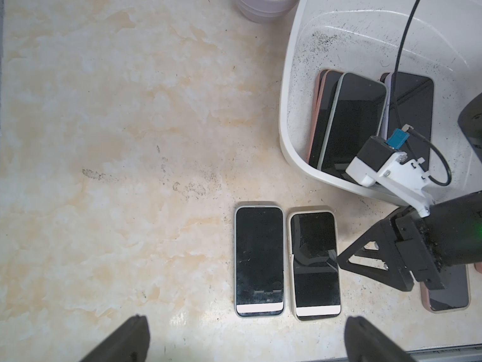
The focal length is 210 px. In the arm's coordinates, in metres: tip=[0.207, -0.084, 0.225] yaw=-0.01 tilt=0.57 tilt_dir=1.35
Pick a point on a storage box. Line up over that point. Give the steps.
Storage box: at (287, 139)
Spot straight below the gripper: (219, 250)
Gap right in the image ≈ 0.075 m
Gap up in the image ≈ 0.127 m
Image right, in the arm's axes = (cos(yaw), sin(yaw)) = (cos(-0.01), sin(-0.01)) = (1.000, -0.010)
Image up, in the arm's axes = (-sin(yaw), cos(yaw)) = (0.010, 1.000)
Move = gap right · image right + gap up · image up = 0.075 · (1.000, -0.010) + 0.127 · (0.010, 1.000) = (0.076, 0.126) m
New position = tip + move = (0.207, -0.084) + (0.076, 0.126) = (0.283, 0.042) m
Distance to move = √(0.076² + 0.126²) = 0.147 m
Lined up before the move (within 0.02 m)? 0.147 ≥ 0.02, so no
